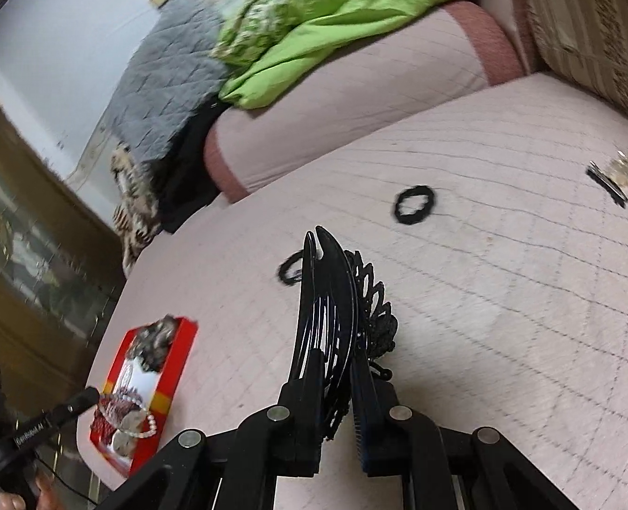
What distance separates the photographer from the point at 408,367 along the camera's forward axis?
0.647 feet

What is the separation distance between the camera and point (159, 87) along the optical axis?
0.671 m

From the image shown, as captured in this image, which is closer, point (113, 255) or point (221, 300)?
point (221, 300)

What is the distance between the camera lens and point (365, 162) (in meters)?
0.450

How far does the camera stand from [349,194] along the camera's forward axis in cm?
40.9

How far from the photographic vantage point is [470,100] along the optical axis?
16.52 inches

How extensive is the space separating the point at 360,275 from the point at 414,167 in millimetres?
287

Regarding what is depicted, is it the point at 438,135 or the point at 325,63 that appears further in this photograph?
the point at 325,63

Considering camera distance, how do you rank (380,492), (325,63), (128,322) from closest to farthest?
(380,492) < (325,63) < (128,322)

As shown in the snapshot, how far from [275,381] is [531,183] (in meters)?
0.334

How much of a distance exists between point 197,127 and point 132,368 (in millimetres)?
643

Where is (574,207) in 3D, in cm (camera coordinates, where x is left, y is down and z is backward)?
(-23.8, -5.2, -18.3)

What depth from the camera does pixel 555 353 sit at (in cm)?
13.1

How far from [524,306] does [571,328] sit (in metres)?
0.042

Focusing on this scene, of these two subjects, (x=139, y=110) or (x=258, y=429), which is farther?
(x=139, y=110)

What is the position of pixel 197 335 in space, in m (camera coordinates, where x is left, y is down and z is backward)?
(0.178, 0.118, -0.401)

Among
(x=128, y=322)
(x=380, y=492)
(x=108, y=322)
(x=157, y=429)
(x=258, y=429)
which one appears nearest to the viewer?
(x=258, y=429)

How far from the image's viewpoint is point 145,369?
1.200ft

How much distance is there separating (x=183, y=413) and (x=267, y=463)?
32.9cm

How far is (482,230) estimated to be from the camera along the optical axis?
0.776ft

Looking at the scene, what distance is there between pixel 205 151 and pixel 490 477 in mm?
831

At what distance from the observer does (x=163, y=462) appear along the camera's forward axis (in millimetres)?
52

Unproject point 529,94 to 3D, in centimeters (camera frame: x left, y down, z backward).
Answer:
(-35.9, -29.1, -33.4)
